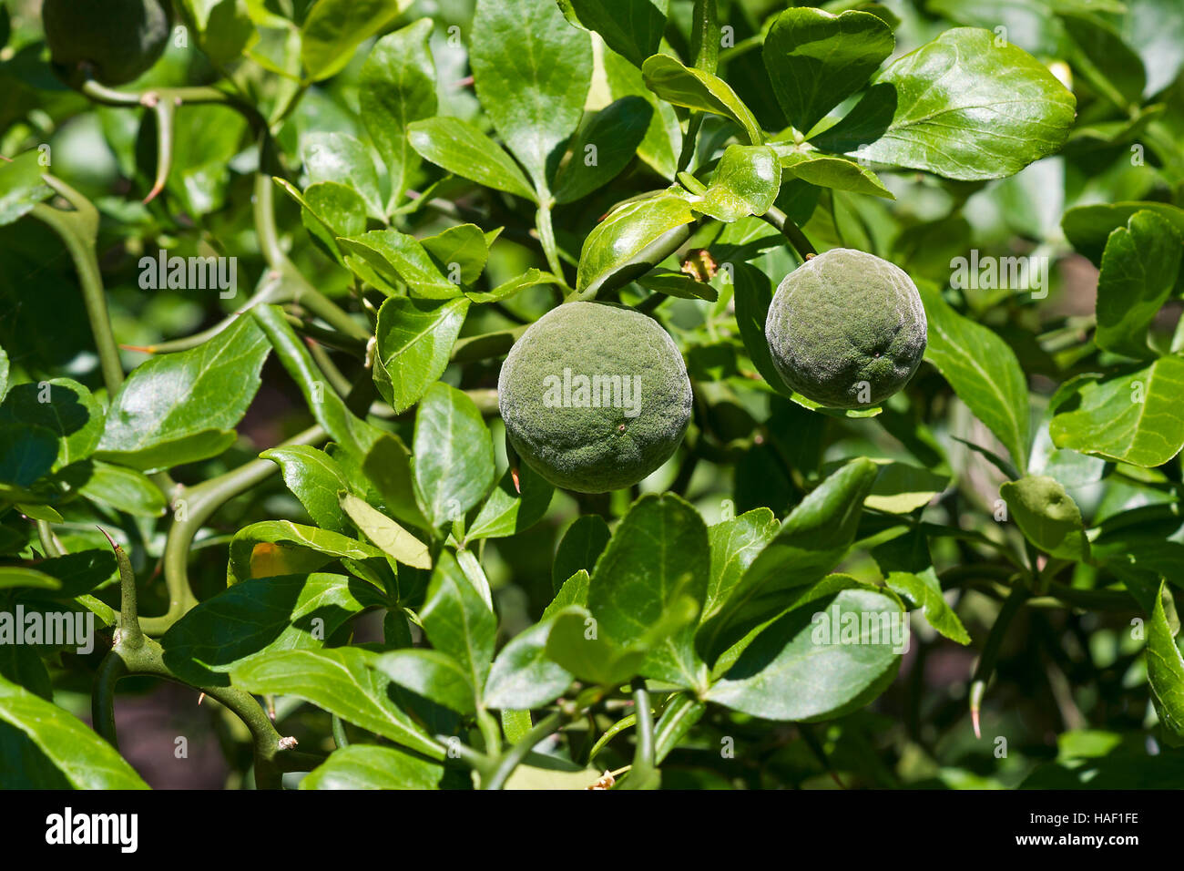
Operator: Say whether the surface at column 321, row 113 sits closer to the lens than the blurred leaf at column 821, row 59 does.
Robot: No
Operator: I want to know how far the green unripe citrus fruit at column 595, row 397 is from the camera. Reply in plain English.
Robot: Estimated at 30.3 cm.
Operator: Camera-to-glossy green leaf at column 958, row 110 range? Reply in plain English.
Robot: It's 32.6 cm away.
